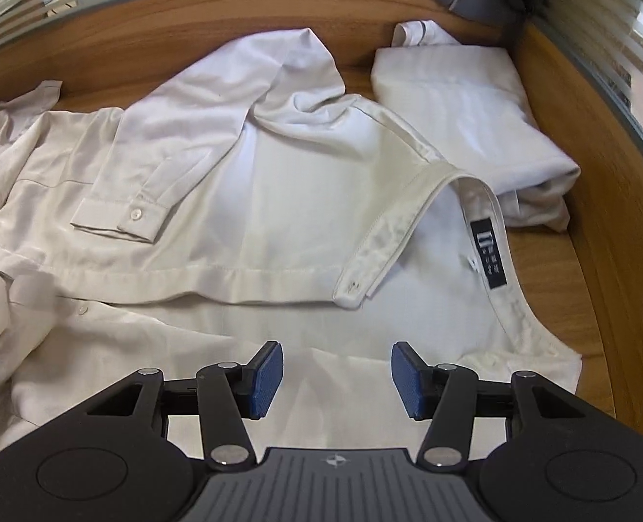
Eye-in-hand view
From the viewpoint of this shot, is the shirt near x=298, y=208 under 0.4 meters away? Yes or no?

yes

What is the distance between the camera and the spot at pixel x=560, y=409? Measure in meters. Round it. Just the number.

0.06

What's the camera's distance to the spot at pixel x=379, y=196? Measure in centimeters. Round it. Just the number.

29

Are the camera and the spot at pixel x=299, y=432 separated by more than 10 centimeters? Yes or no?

yes

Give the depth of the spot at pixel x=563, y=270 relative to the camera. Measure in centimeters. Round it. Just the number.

28

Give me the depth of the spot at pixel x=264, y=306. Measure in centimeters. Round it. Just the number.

25

